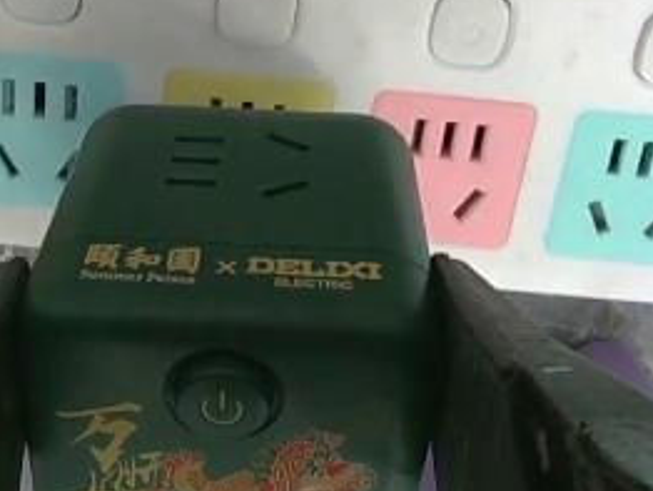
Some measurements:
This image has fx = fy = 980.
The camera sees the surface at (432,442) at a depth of 0.132 m.
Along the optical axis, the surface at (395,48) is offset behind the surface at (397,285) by 0.063 m.
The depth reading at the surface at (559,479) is 0.082 m.
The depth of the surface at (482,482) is 0.106 m.
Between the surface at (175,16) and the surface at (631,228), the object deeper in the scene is the surface at (631,228).
